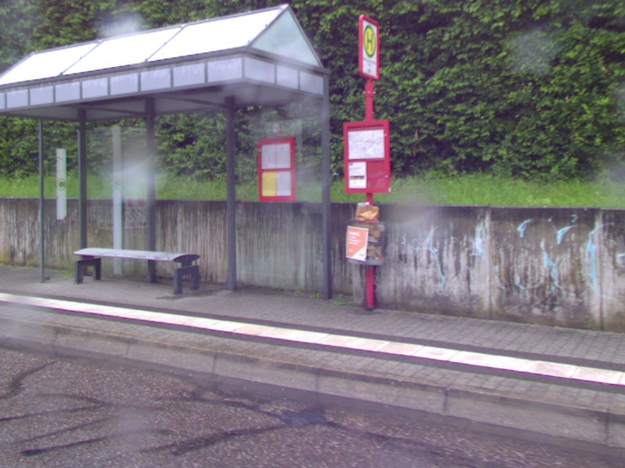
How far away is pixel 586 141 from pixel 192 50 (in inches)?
191

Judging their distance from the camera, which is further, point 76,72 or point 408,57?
point 408,57

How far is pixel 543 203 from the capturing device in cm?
655

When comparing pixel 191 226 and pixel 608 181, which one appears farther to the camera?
pixel 191 226

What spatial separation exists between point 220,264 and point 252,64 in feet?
10.7

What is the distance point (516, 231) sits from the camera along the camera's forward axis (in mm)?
6378

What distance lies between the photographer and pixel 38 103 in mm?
7698

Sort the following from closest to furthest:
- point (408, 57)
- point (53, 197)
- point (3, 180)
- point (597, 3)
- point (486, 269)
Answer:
point (486, 269), point (597, 3), point (408, 57), point (53, 197), point (3, 180)

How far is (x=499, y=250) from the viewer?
6.47m

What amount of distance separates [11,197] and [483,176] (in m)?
8.14

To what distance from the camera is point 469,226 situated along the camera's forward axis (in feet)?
21.8

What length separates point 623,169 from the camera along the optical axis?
26.6 feet

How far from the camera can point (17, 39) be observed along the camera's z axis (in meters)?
12.3

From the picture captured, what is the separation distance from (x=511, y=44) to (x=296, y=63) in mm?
2949

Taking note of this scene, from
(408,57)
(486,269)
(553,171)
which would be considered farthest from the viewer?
(408,57)

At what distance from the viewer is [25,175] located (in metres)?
13.3

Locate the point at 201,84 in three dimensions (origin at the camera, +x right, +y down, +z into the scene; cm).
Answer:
(-110, -144, 646)

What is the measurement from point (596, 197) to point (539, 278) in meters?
1.10

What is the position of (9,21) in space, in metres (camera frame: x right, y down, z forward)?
(-5.82, -3.96, 12.36)

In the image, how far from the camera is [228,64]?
6.24 meters

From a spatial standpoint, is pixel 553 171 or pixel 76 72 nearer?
pixel 76 72

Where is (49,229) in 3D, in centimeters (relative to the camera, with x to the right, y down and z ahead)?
(-415, -8, 1050)

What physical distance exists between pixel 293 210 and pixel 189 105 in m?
2.00
